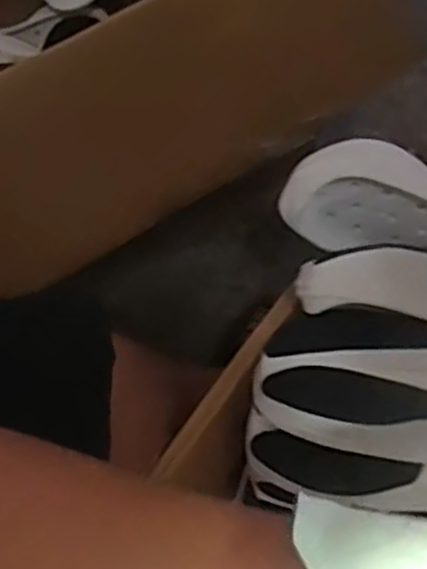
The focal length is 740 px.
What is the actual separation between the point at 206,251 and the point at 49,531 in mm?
695

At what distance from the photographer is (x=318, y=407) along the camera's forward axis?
1.526 feet

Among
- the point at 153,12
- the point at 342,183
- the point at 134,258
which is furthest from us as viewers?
the point at 134,258

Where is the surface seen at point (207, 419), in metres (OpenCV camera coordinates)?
(-0.005, 0.094, 0.526)

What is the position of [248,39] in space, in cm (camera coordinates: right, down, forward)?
(2.5, -17.4, 51.2)

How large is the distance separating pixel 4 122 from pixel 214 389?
23.6 centimetres

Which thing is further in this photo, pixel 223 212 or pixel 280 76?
pixel 223 212

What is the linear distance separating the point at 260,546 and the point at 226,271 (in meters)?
0.718

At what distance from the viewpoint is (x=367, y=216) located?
552 mm

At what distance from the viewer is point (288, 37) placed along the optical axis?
530 millimetres

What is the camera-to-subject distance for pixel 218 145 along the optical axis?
55.3 cm

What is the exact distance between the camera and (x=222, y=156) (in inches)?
22.17

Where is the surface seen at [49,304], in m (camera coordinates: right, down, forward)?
(-0.087, 0.011, 0.388)

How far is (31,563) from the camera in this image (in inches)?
8.97

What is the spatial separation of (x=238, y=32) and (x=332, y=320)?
208 millimetres

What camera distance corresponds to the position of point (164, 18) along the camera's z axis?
0.467 metres

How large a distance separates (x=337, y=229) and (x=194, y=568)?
37.2 centimetres

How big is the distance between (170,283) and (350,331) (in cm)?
45.7

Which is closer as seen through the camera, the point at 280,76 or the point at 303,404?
the point at 303,404

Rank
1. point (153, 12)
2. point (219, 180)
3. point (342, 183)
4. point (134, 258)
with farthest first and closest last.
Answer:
point (134, 258) > point (219, 180) > point (342, 183) > point (153, 12)

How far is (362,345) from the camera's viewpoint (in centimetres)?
47.9

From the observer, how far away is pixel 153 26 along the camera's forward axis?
466mm

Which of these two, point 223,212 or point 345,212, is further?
point 223,212
